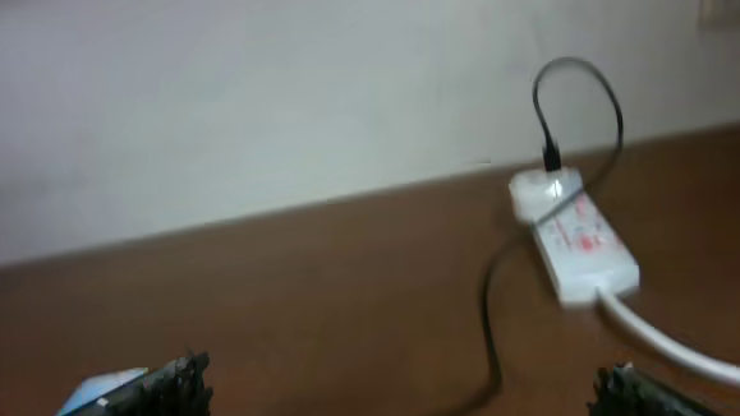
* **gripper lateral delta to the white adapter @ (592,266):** right 15.0 cm
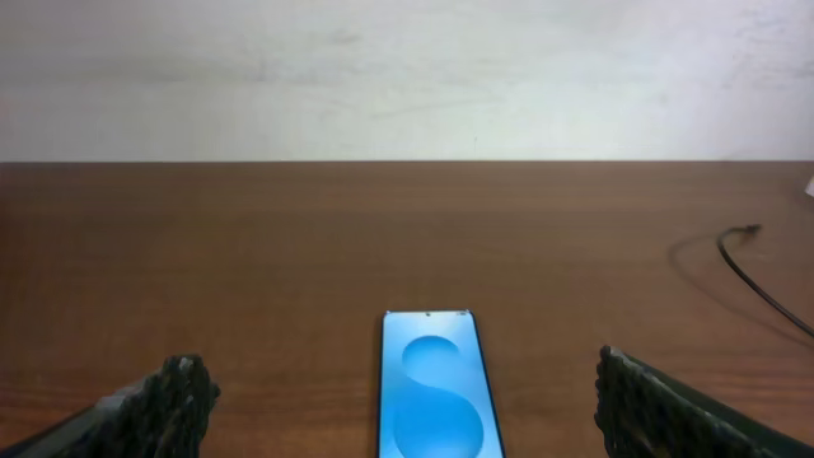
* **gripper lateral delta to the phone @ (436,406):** right 1.9 cm
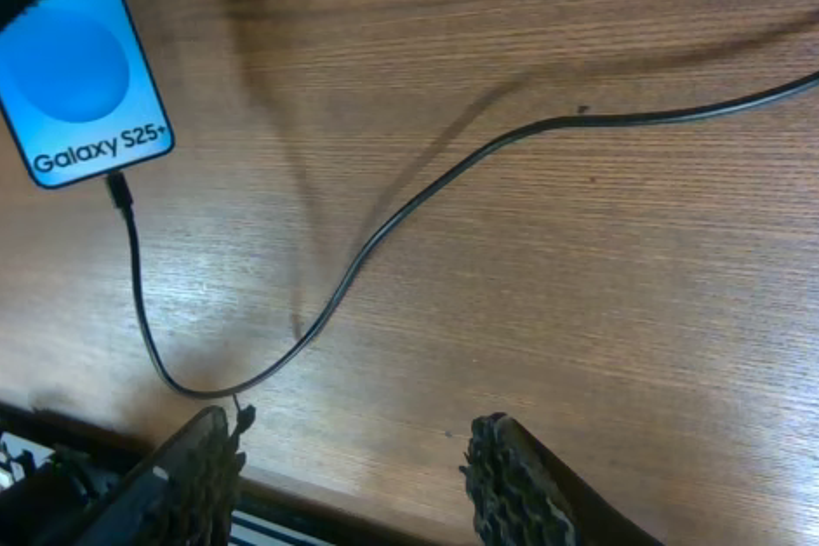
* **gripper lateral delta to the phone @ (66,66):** left 14.9 cm
